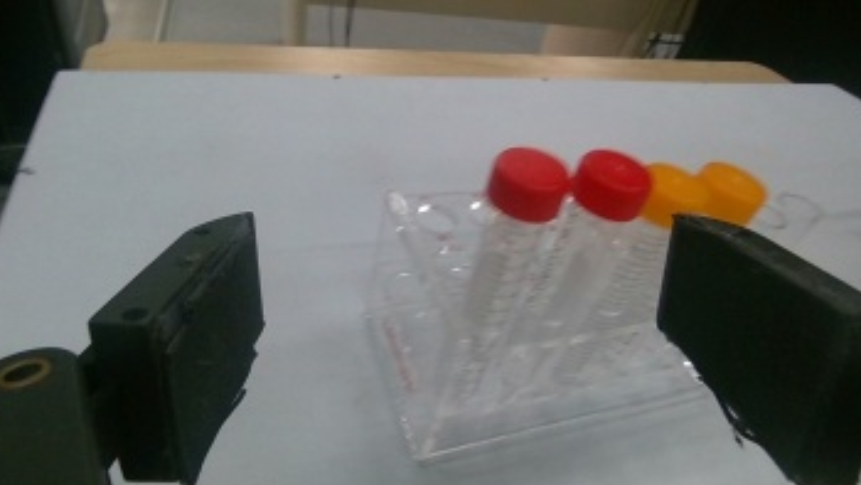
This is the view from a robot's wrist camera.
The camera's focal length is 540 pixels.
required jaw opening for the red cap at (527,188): 0.8 in
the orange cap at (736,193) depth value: 6.4 in
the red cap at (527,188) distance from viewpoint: 5.4 in
